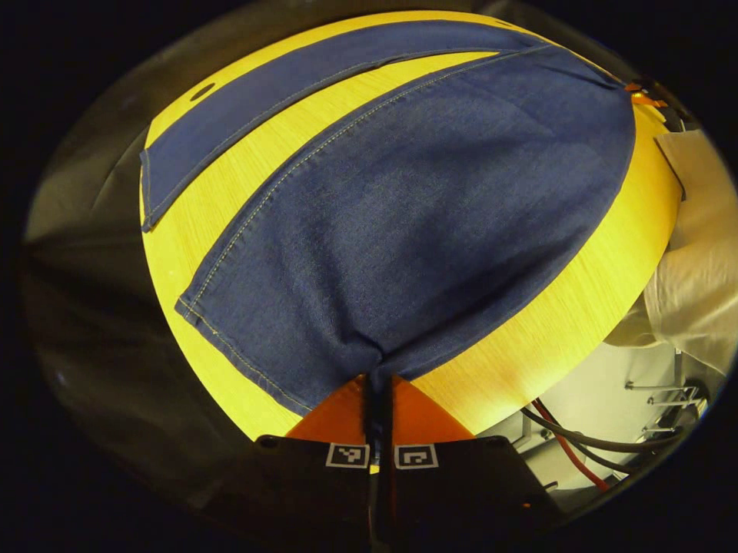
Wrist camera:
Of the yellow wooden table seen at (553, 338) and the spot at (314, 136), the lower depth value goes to the yellow wooden table seen at (553, 338).
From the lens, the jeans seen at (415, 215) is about 13.4cm away.
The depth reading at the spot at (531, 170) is 12.0cm.
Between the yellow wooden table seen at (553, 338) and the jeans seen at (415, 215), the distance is 12.4cm.
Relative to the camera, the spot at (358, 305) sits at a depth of 13.9cm.
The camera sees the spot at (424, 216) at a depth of 13.3cm.
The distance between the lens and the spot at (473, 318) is 12.6cm.
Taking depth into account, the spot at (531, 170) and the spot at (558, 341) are 12.8cm apart.
